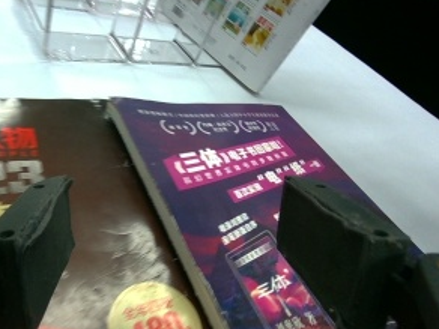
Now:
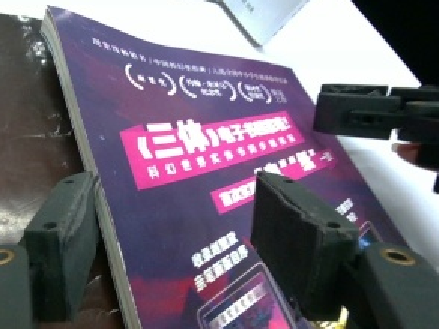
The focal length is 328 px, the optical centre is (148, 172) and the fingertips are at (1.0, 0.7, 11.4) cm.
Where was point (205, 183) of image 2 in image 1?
[222, 185]
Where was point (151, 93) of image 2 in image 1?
[179, 135]
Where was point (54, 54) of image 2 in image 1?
[116, 123]
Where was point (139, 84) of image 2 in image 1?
[170, 131]
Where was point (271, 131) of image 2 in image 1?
[268, 150]
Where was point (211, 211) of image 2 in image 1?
[228, 201]
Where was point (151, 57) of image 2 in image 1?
[176, 113]
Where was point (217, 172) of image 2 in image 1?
[230, 178]
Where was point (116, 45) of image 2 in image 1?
[153, 110]
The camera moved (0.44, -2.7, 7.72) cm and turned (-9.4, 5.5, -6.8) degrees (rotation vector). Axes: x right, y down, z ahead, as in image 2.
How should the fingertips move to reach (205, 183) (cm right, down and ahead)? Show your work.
Match in image 1: (222, 185)
Lens distortion: small
Without the rotation = (222, 185) rotated by (9.4, -5.5, 6.8) degrees = (191, 138)
Parallax in y = 138 - 183 = -45 px
Pixels from centre = 138 - 172 = -34 px
Depth = (focal length * move down - pixels from centre * move ahead) / parallax = (328 * (-2.7) - (-34) * 7.72) / (-45) = (-885.6 - (-262.48)) / (-45) = -623.12 / (-45) = 13.8 cm
Right of the camera = (x - centre x) * depth / focal length = (205 - 148) * 13.8 / 328 = 2.4 cm
Down from the camera = (y - centre y) * depth / focal length = (183 - 172) * 13.8 / 328 = 0.5 cm
Offset = (right, down, depth) - fingertips = (2.4, 0.5, 13.8) - (1.0, 0.7, 11.4) = (1.4, -0.2, 2.4) cm
Between the fingers? no
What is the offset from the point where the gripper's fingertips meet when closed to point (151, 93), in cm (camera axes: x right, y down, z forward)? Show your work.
Match in image 1: (179, 135)
Lens distortion: small, but the point shifts too little to triangulate reliably
Depth ~ 14.8 cm
Right of the camera = (x - centre x) * depth / focal length = (151 - 148) * 14.8 / 328 = 0.1 cm
Down from the camera = (y - centre y) * depth / focal length = (93 - 172) * 14.8 / 328 = -3.6 cm
Offset = (right, down, depth) - fingertips = (0.1, -3.6, 14.8) - (1.0, 0.7, 11.4) = (-0.9, -4.3, 3.4) cm
Between the fingers? no
